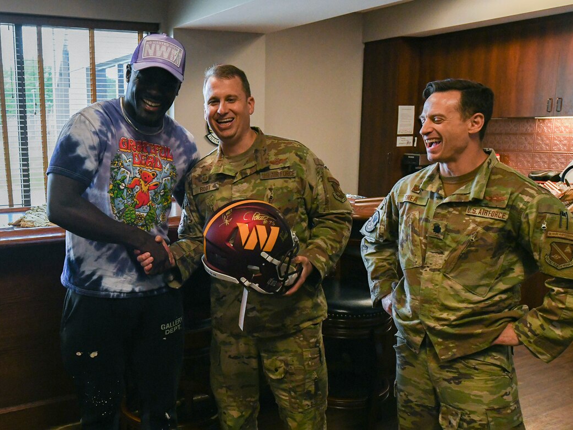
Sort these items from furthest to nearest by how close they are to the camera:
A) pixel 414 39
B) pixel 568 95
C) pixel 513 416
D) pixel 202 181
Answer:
1. pixel 414 39
2. pixel 568 95
3. pixel 202 181
4. pixel 513 416

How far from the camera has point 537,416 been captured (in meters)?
2.61

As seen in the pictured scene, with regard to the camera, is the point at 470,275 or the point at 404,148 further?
the point at 404,148

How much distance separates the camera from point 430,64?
549 centimetres

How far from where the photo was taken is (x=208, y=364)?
244cm

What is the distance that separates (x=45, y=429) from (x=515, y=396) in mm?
1890

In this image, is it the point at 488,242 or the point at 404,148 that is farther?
the point at 404,148

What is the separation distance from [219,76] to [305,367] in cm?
97

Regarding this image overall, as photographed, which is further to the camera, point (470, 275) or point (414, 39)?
point (414, 39)

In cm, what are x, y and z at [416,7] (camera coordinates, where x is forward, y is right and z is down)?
(515, 126, -201)

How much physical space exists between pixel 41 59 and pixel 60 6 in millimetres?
466

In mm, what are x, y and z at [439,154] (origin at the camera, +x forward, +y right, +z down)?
(1568, 451, -178)

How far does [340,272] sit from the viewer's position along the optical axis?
277cm

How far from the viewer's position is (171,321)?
169 centimetres

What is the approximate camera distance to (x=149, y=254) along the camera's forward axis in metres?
1.56

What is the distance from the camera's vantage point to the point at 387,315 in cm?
234

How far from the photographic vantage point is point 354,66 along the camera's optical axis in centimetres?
589

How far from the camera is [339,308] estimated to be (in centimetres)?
229

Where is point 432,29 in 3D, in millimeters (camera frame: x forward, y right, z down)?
(5055, 1385, -1766)

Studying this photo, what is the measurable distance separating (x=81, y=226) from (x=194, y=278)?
880 mm

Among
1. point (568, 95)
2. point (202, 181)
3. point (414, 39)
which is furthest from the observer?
point (414, 39)

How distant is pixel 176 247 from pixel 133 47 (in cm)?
371

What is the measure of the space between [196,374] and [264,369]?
2.63ft
